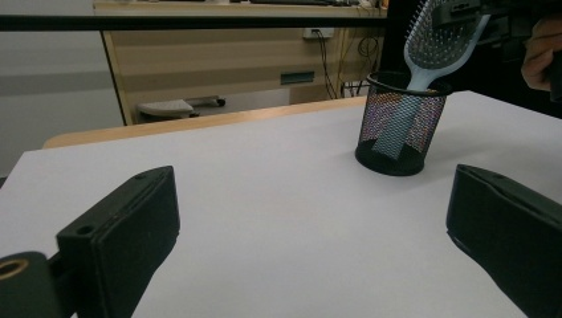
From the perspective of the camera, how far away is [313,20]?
1.188 meters

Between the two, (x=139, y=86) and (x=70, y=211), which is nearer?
(x=70, y=211)

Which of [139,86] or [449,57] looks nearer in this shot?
[449,57]

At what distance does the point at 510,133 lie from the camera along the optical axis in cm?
44.5

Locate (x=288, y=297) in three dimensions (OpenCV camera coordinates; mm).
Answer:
(4, 92, 190)

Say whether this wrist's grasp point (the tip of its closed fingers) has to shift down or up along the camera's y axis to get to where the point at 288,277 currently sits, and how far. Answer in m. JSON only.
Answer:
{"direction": "down", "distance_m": 0.077}

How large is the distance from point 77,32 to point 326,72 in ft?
3.865

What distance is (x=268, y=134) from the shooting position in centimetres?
41.0

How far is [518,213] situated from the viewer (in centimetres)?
6.7

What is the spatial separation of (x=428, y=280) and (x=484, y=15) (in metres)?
0.255

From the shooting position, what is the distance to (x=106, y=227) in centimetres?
6.0

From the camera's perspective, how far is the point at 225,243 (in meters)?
0.230

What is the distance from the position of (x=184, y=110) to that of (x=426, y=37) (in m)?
1.764

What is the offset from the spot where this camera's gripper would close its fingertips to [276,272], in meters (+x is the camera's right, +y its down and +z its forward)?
(-0.013, 0.074, 0.094)

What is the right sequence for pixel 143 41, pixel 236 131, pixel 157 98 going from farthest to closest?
pixel 157 98, pixel 143 41, pixel 236 131

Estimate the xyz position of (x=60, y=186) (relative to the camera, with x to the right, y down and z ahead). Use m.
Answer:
(-0.222, 0.027, 0.286)

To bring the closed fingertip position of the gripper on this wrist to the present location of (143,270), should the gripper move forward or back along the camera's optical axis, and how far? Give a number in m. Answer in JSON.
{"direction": "back", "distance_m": 0.040}

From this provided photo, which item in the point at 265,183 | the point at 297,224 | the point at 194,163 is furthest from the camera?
the point at 194,163

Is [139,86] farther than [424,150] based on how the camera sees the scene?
Yes

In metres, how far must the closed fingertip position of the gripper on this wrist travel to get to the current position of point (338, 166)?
0.233

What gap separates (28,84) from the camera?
1085 mm

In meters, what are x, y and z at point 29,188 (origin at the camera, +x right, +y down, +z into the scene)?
(-0.248, 0.029, 0.281)

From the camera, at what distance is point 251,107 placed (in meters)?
2.168

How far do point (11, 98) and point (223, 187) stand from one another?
4.163 feet

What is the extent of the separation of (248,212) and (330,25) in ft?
3.931

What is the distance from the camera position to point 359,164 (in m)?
0.345
